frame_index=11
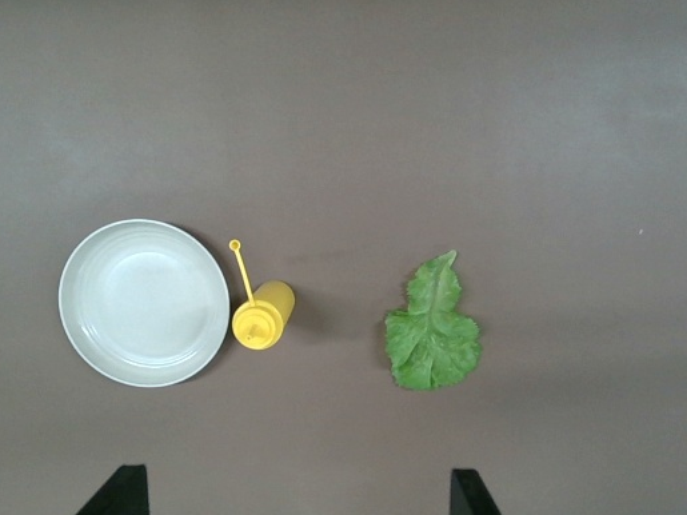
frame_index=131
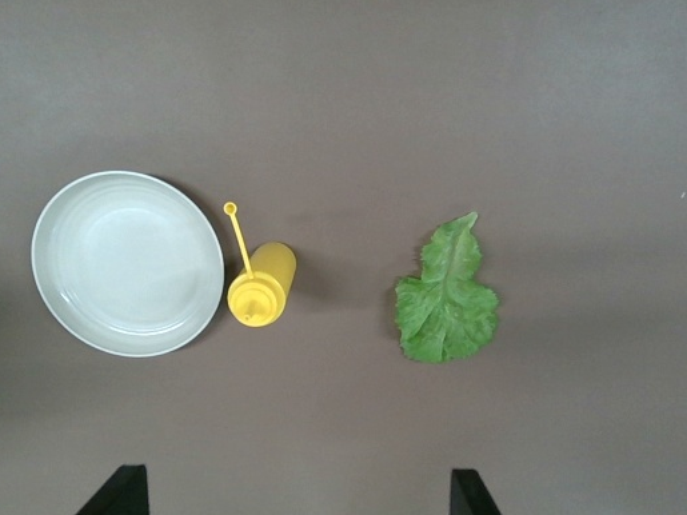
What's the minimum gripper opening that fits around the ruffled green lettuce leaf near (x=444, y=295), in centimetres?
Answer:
9.3 cm
